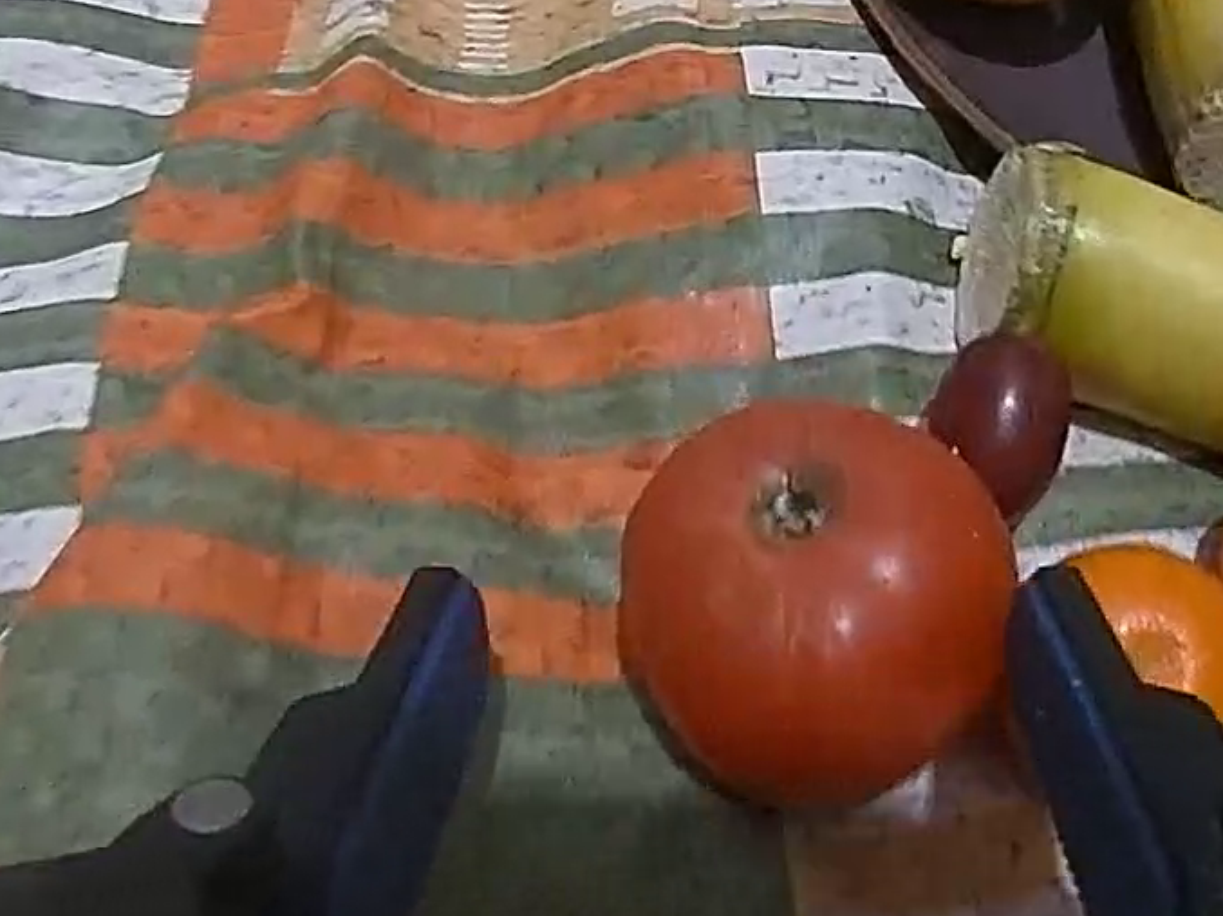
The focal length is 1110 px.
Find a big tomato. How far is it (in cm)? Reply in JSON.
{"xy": [815, 598], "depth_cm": 11.4}
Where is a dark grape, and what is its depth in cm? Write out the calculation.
Location: (1005, 418)
Opposite edges: (957, 354), (1057, 470)
Size in the image = √((1057 - 957)² + (470 - 354)²) = 153 px
True size ≈ 2.1 cm
Depth = focal length × true size / size in the image = 1110 × 2.1 / 153 = 15.2 cm
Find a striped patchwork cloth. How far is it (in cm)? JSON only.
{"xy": [391, 156], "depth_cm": 18.3}
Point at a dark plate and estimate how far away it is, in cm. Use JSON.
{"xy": [1041, 56], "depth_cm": 21.0}
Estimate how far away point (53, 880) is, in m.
0.065
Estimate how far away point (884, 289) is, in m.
0.176
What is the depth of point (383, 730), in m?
0.087
